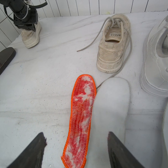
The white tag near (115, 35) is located 12in from the end effector's fingertips.
